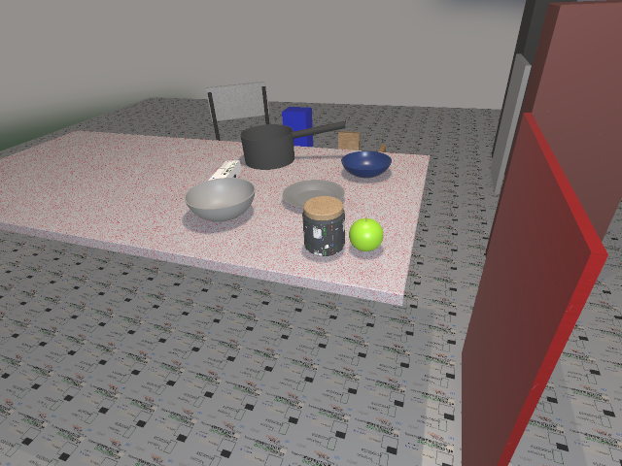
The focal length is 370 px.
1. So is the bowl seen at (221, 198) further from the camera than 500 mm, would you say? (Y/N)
Y
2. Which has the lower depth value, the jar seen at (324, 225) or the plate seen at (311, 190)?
the jar
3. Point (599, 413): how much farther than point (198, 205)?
428 mm
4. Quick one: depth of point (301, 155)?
1267 mm
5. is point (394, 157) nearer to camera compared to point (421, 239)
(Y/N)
Y
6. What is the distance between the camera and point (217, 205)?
979 mm
